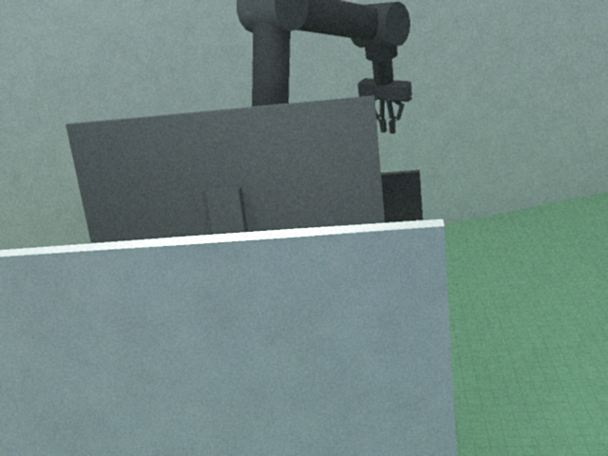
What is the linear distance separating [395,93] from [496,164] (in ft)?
9.004

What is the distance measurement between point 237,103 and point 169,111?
0.346m

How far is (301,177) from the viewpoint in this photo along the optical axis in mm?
1213

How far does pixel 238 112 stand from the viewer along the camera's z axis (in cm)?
119.2

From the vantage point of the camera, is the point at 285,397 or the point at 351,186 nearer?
the point at 285,397

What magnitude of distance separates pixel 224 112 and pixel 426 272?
0.592m

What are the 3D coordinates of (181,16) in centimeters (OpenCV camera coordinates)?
(-58.8, -101.8, 357.1)

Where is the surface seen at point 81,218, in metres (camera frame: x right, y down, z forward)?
(-1.114, -0.045, 3.707)

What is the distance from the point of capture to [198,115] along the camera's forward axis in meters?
1.203

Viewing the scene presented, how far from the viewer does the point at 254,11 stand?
1384 millimetres

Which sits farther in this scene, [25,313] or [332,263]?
[25,313]

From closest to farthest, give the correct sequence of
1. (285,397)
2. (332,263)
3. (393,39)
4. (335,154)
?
(332,263), (285,397), (335,154), (393,39)

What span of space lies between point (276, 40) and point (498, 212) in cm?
319.5

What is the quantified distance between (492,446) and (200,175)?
1.483 metres

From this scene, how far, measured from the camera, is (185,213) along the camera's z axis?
1.262 meters

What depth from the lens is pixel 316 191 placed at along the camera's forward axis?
121.7 cm

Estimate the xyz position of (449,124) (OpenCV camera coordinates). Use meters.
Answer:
(0.807, -0.571, 4.106)

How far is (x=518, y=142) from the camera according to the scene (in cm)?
425.3

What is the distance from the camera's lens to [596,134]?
4376 millimetres

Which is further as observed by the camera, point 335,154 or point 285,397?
point 335,154

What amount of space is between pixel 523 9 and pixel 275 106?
3.268 m

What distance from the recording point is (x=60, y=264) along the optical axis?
2.455 feet

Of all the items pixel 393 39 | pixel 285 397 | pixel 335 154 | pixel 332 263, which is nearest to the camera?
pixel 332 263
